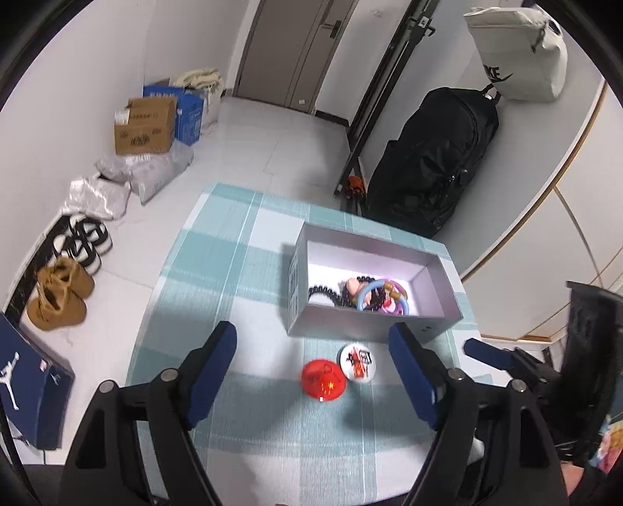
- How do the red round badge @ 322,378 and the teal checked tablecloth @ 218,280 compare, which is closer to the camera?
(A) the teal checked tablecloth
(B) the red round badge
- B
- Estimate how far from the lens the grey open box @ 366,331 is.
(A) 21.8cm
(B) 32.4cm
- A
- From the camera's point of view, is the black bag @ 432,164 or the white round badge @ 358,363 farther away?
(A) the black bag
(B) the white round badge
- A
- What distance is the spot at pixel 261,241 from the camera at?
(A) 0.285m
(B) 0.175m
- A
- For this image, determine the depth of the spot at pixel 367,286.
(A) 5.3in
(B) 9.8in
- B
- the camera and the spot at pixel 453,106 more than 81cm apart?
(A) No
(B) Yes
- A
